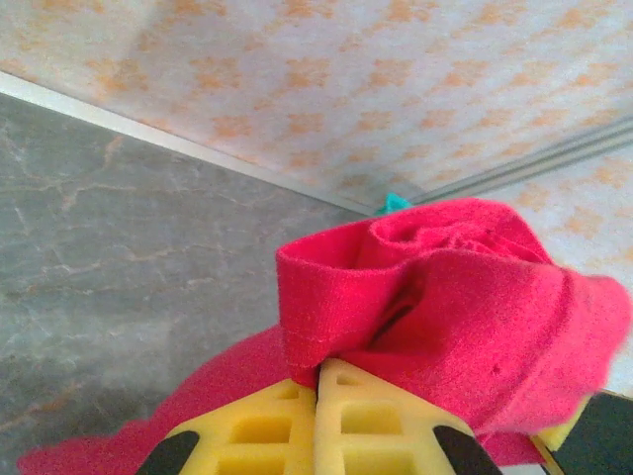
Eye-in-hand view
<question>Let me know the depth of the spot at pixel (317, 408). Give it in cm.</question>
<answer>6.8 centimeters</answer>
<question>Depth ordering question: the spot at pixel (498, 19) in front of the spot at pixel (323, 413) relative to the camera? Return a boolean.</question>
<answer>False</answer>
<question>Is the spot at pixel (307, 80) nearer the camera than the spot at pixel (60, 142), or is it the reverse?</question>
<answer>The spot at pixel (60, 142)</answer>
<question>Can you tell how far the spot at pixel (277, 108) is from the camera in cm?</question>
<answer>46.2 centimeters</answer>
